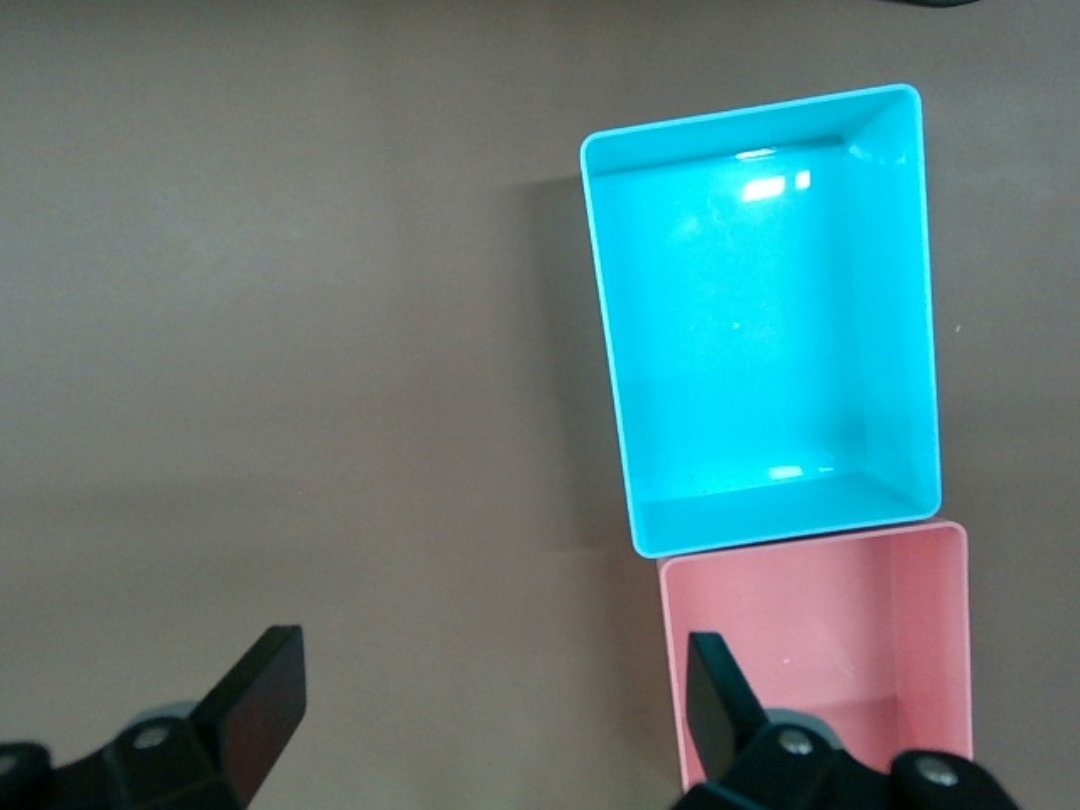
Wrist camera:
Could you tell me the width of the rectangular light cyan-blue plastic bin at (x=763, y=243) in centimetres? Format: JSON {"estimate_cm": 25.2}
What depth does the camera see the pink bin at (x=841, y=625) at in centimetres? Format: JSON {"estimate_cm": 61.0}
